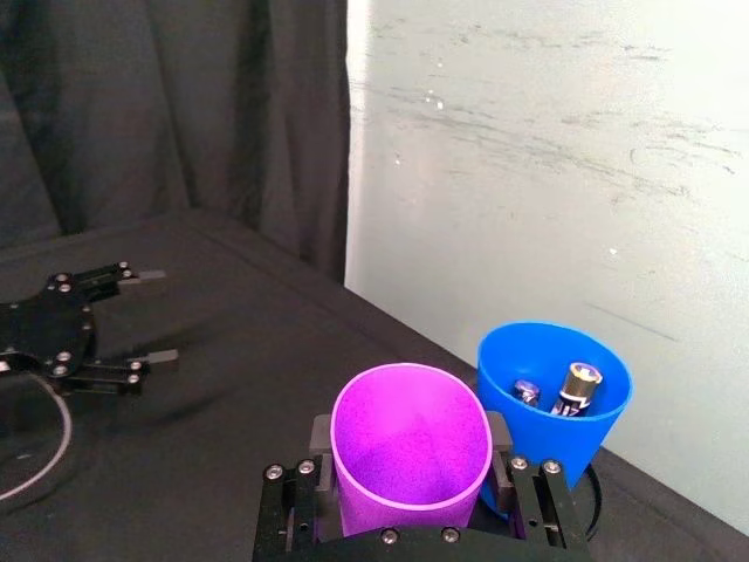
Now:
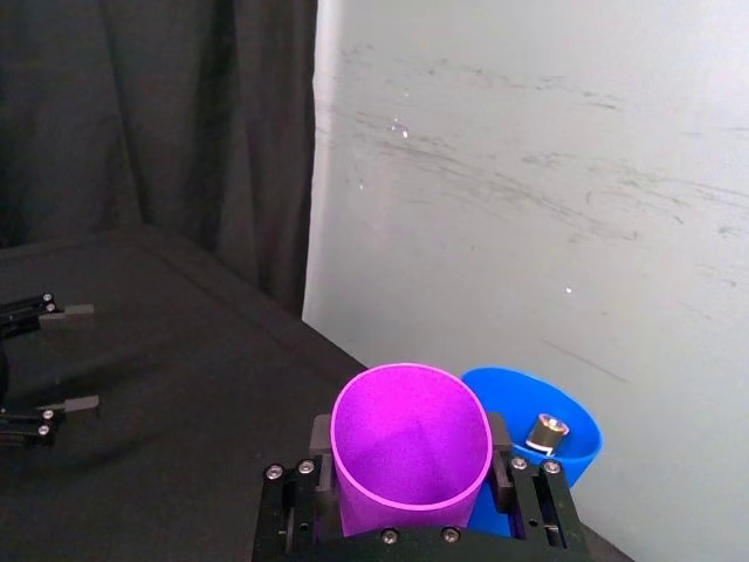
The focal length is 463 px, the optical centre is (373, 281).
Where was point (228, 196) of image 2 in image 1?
[269, 178]
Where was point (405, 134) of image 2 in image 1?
[440, 105]
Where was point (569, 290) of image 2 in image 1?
[613, 251]
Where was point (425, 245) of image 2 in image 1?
[464, 215]
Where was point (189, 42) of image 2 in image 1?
[226, 28]
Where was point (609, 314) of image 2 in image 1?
[656, 272]
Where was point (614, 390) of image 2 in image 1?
[664, 350]
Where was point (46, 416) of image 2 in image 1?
[134, 367]
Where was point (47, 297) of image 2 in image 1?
[123, 265]
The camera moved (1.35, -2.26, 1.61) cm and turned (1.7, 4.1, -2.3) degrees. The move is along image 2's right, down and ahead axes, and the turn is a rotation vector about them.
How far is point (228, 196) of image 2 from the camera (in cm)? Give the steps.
Same point in image 1: (269, 178)
Lens distortion: small
Corrected for the turn = (269, 178) rotated by (-1.7, -4.1, 2.3) degrees = (238, 186)
Parallax in x = 238 - 228 = 10 px
Pixels from centre = 238 - 373 = -135 px
Depth = (focal length * move right - pixels from centre * move ahead) / parallax = (463 * 1.35 - (-135) * 1.61) / 10 = (625.05 - (-217.35)) / 10 = 842.4 / 10 = 84.2 cm
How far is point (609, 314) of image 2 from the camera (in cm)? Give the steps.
Same point in image 1: (656, 272)
Lens distortion: small
Corrected for the turn = (656, 272) rotated by (-1.7, -4.1, 2.3) degrees = (612, 296)
Parallax in y = 296 - 314 = -18 px
Pixels from centre = 296 - 281 = 15 px
Depth = (focal length * move down - pixels from centre * move ahead) / parallax = (463 * (-2.26) - 15 * 1.61) / (-18) = (-1046.38 - 24.15) / (-18) = -1070.53 / (-18) = 59.5 cm
